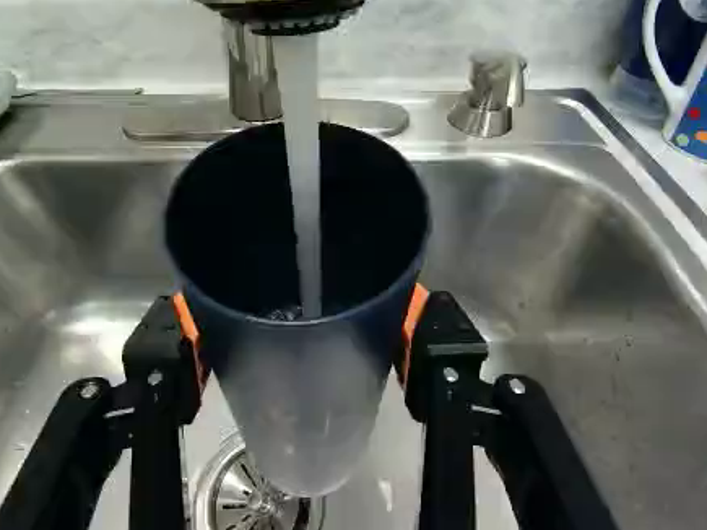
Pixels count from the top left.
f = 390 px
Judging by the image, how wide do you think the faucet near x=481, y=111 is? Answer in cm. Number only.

4.2

